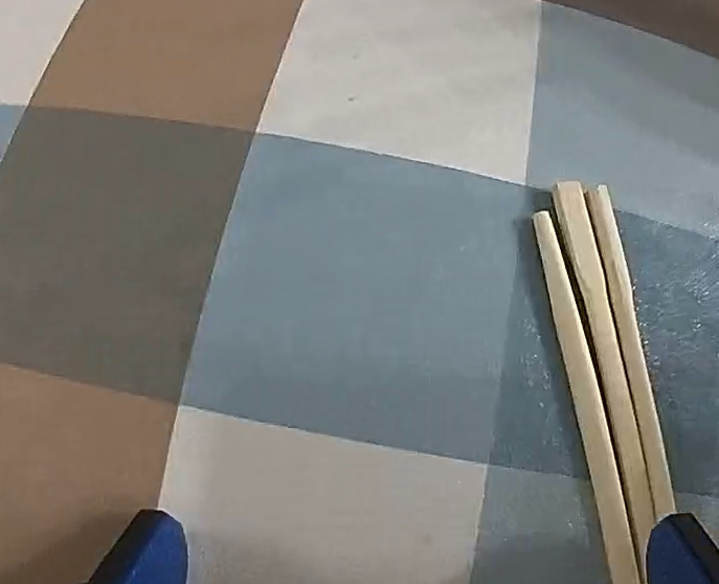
Of the spot at pixel (329,211) and the spot at pixel (249,557), the more remote from the camera is the spot at pixel (329,211).
Of the spot at pixel (221,272) and the spot at pixel (256,15), the one with the larger depth is the spot at pixel (256,15).
In camera coordinates, the checked cloth at (248,226) has a depth of 13.6 centimeters.
